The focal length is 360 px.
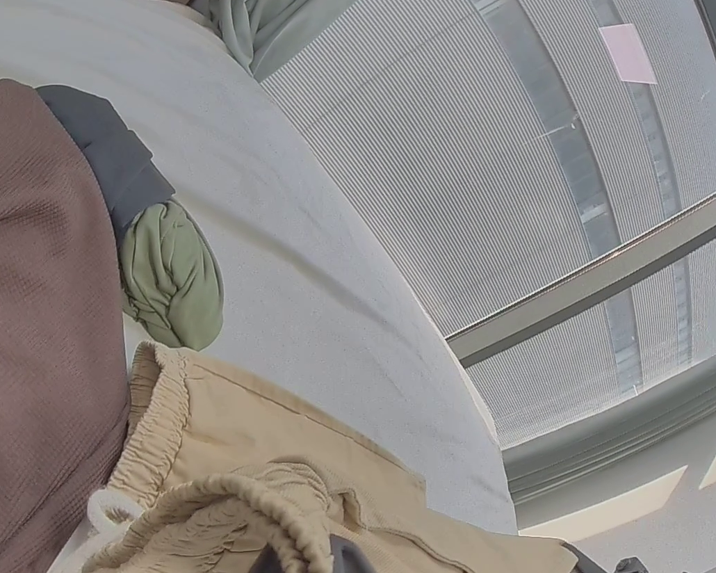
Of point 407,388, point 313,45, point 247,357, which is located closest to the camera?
point 247,357

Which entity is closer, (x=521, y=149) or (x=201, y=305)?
(x=201, y=305)

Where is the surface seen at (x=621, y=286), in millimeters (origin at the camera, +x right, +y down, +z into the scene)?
(1075, -40, 1333)

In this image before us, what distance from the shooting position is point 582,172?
126.4cm

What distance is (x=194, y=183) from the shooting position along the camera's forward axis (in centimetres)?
39.5

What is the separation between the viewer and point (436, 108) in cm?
116.9

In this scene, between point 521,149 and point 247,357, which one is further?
point 521,149

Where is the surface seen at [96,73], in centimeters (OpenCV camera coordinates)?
(-28.9, -26.6, 33.2)

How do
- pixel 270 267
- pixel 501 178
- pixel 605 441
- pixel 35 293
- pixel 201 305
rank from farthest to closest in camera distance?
pixel 605 441 → pixel 501 178 → pixel 270 267 → pixel 201 305 → pixel 35 293

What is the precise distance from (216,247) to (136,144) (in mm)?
144

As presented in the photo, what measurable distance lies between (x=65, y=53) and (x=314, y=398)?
494 millimetres

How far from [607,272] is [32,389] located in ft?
5.677

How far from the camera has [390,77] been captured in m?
1.121

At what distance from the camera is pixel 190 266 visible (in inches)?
10.49

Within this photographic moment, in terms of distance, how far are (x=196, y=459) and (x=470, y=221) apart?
4.396ft

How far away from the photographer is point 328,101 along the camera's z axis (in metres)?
1.158

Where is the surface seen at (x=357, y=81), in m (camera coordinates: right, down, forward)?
(0.014, -0.671, 1.127)

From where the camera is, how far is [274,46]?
37.45 inches

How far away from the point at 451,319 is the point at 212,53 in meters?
1.311

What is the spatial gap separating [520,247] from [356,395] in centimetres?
117.6

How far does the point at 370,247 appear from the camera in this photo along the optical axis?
105.5 cm

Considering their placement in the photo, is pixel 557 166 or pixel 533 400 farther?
pixel 533 400

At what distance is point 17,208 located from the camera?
0.437ft
